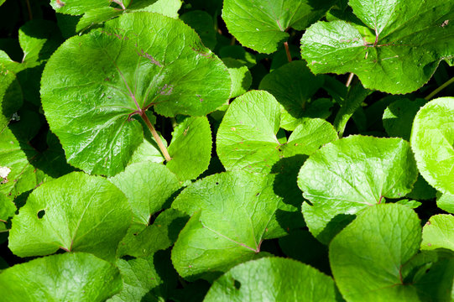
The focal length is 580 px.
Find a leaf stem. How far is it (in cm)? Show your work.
Location: (156, 136)
Edge pixels: (141, 111), (169, 160)
Apparent size = √((169 - 141)² + (160 - 111)²) = 56 px
Physical size ≈ 5.5 cm
Depth = focal length · physical size / apparent size = 580 · 5.5 / 56 = 57.0 cm
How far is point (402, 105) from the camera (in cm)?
57.0
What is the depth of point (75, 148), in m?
0.530
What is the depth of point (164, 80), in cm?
55.7
